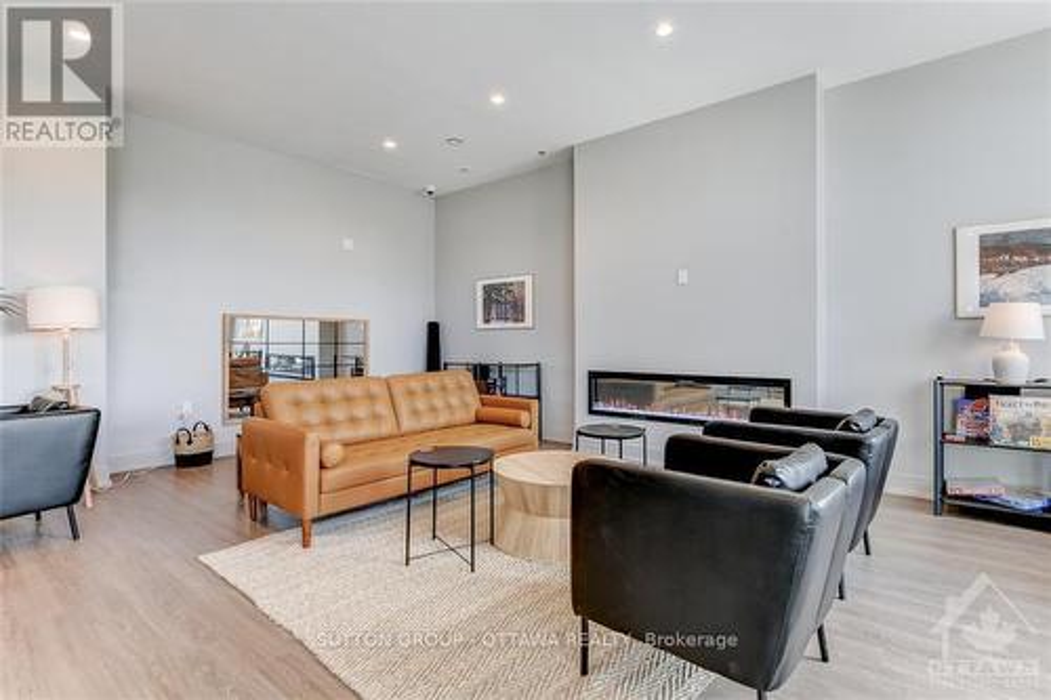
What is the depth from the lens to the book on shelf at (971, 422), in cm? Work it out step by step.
Edges: (968, 397), (968, 441)
Actual span parallel to the image plane ≈ 29.0 cm
Apparent span = 441 - 397 = 44 px
Focal length ≈ 520 px
Distance = focal length · actual span / apparent span = 520 · 29.0 / 44 = 342.7 cm
